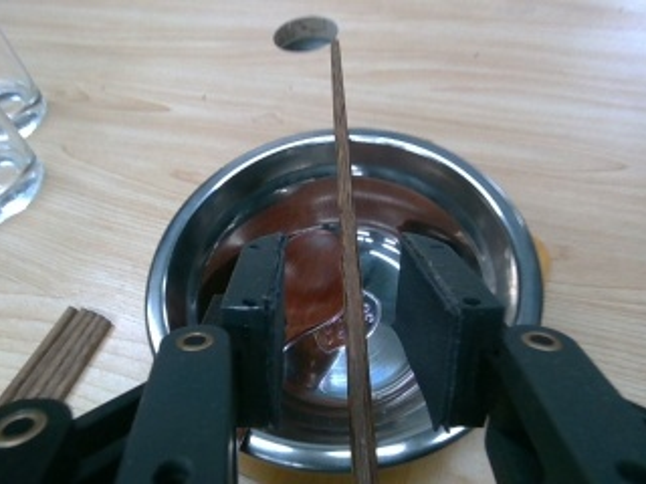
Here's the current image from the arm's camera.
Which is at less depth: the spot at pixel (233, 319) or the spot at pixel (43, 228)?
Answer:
The spot at pixel (233, 319)
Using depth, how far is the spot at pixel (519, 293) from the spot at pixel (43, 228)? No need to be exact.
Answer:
25 centimetres
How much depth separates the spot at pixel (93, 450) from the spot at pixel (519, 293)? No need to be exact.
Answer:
8 centimetres
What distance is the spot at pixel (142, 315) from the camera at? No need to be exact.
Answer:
21 centimetres
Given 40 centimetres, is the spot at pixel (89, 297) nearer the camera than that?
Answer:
Yes
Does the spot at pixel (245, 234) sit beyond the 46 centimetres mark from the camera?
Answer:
No
